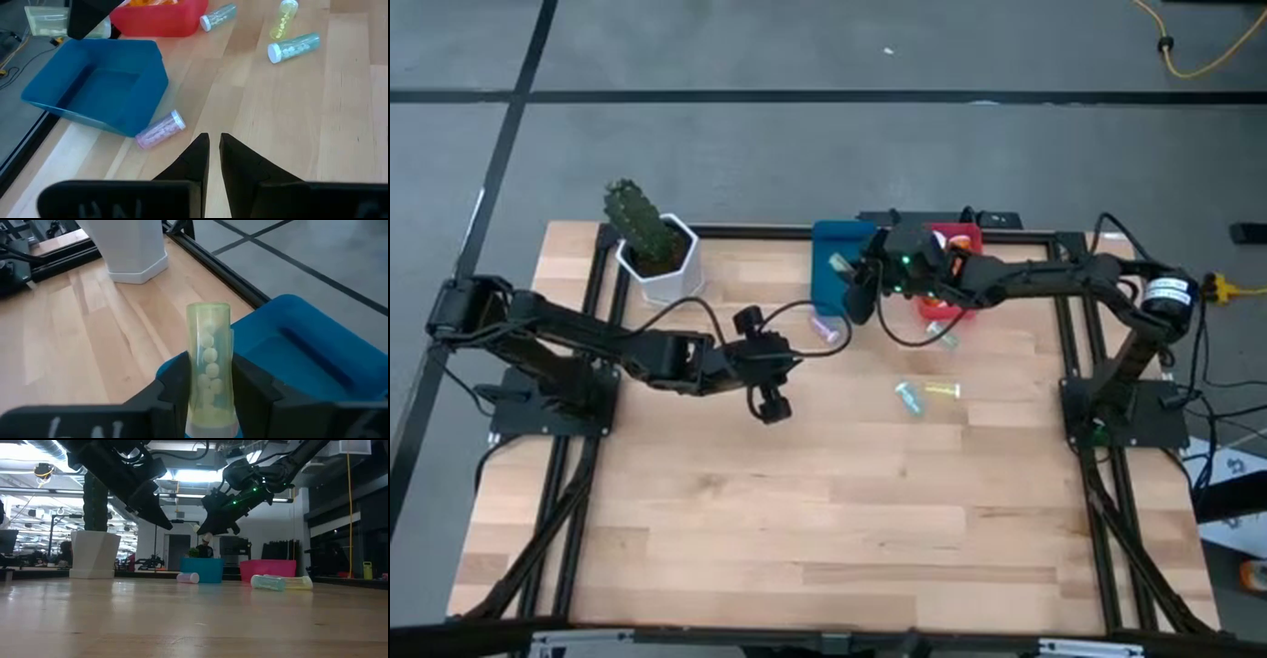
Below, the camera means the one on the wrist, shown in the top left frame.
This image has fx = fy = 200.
### Can you tell which is nearer the fingertips, the blue bin seen at (97, 91) or the purple vial seen at (160, 128)?
Options: the purple vial | the blue bin
the purple vial

### Before grasping the yellow vial seen at (283, 18), what lateral and vertical alignment move is needed?
Options: left 13 centimeters / down 9 centimeters | left 13 centimeters / up 9 centimeters | right 13 centimeters / up 9 centimeters | right 13 centimeters / down 9 centimeters
right 13 centimeters / up 9 centimeters

### Question for the scene: gripper goes 40 centimeters ahead in its facing direction — is the yellow vial seen at (283, 18) still beyond it?
Options: No | Yes
No

